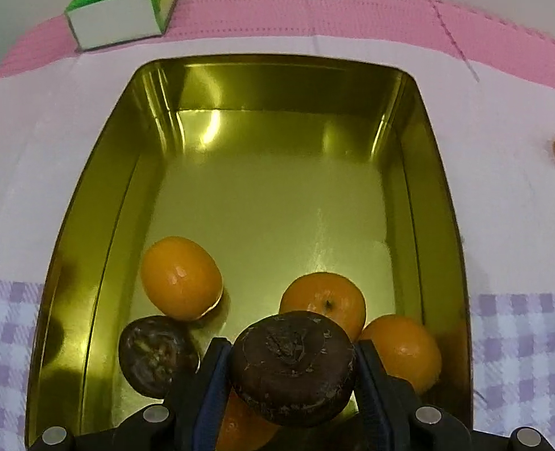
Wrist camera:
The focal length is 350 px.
what depth is the gold tin at (437, 167) at around 15.8 centimeters
What is the direct line distance between the gold tin at (437, 167) and the dark brown fruit at (293, 367)? around 12.0 centimeters
Which is nearest the camera out of the point at (153, 92) and the dark brown fruit at (293, 367)? the dark brown fruit at (293, 367)
how far away is the point at (60, 425) from the camera in this shot around 11.8 centimeters
How much deeper does the point at (79, 68) sit in the image than the point at (151, 338)? around 14.3 centimeters
Do you think the point at (27, 200) or the point at (72, 267) is closer to the camera? the point at (72, 267)
Need depth of the point at (431, 437) from the camera. around 6.1 centimeters
